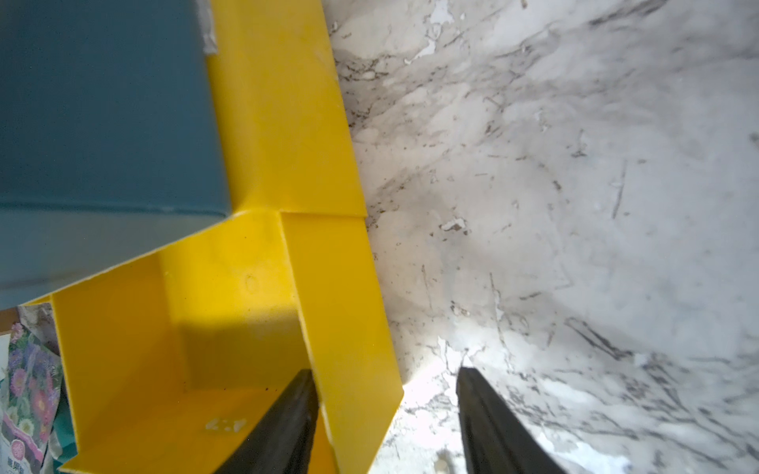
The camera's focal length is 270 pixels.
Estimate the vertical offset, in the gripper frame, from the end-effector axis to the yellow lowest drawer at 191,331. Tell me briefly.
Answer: It's 2.4 inches down.
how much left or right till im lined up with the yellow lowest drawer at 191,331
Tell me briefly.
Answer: Close to 5.7 inches left.
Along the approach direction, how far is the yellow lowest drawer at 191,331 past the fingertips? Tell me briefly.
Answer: Close to 3.3 inches.
